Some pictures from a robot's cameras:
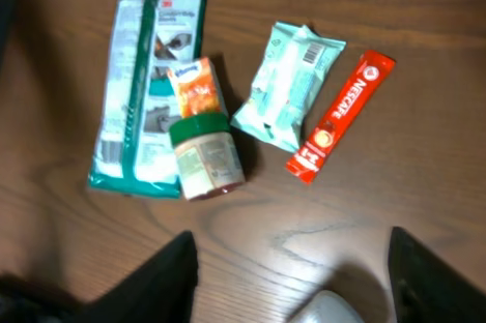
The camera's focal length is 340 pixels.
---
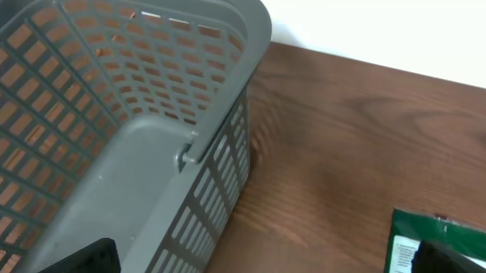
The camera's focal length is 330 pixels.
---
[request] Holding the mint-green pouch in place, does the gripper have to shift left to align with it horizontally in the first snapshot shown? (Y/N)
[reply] N
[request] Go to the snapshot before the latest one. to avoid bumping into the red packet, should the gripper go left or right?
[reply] Left
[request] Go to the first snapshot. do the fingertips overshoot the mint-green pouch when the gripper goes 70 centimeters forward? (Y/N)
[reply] Y
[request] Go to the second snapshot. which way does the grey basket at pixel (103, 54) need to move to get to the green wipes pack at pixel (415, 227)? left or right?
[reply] Right
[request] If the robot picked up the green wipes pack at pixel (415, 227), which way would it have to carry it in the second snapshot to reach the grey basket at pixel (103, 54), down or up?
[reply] Up
